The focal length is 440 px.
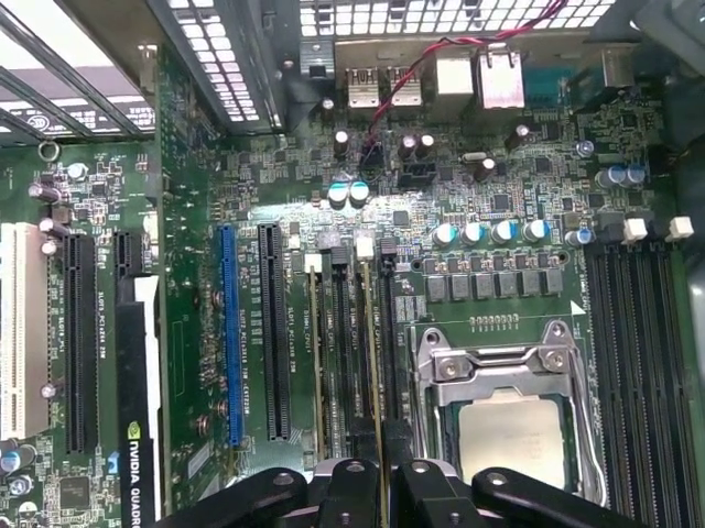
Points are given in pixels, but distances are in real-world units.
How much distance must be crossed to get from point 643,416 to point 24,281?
0.870ft

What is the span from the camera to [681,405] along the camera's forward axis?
18.7 centimetres

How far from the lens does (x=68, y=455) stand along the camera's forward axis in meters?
0.18

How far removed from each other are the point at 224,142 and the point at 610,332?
190mm

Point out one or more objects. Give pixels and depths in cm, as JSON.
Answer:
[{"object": "CPU socket", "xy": [512, 430], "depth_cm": 18.1}]

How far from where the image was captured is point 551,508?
90mm

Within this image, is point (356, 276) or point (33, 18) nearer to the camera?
point (33, 18)

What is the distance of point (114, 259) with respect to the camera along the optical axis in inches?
7.28

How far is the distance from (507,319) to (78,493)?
19.5cm

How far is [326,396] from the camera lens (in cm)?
18.1

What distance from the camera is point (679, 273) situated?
0.20 meters

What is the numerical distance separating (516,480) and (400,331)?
0.303ft

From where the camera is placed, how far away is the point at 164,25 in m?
0.12

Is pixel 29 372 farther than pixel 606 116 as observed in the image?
No

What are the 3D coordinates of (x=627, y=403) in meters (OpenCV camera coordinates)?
(0.121, 0.058, 0.189)

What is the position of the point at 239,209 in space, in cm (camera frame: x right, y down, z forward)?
(-4.9, -2.7, 19.2)

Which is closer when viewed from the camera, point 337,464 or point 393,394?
point 337,464

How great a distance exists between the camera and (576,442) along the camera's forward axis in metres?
0.18
